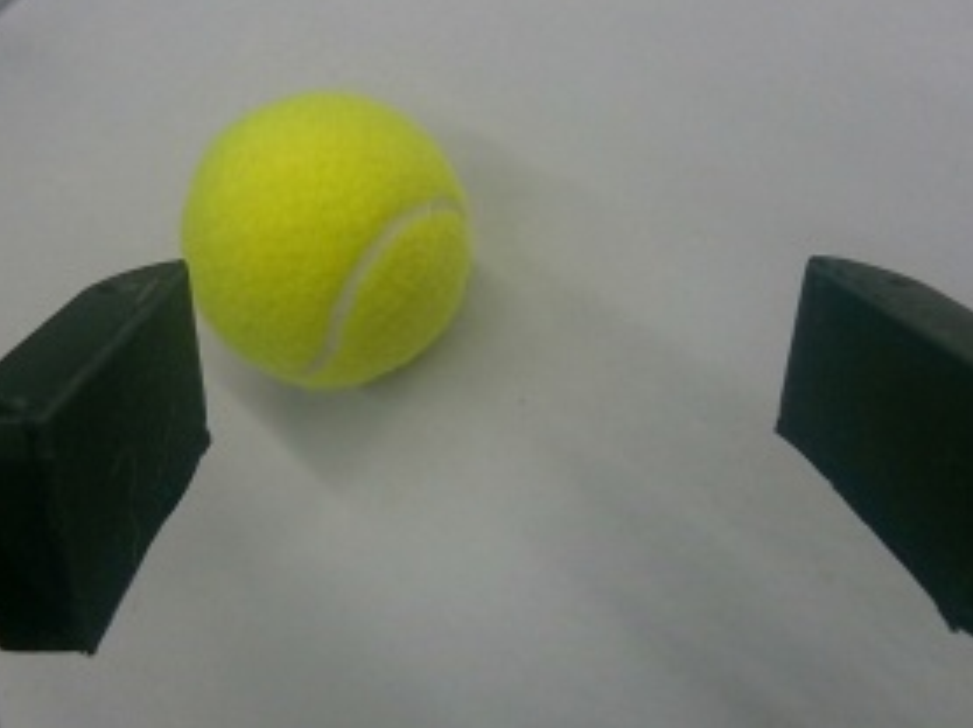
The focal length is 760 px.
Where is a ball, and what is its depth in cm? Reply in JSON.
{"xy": [327, 236], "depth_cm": 14.6}
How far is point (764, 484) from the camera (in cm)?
15.7
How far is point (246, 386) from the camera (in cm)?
20.4
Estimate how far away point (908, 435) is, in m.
0.08
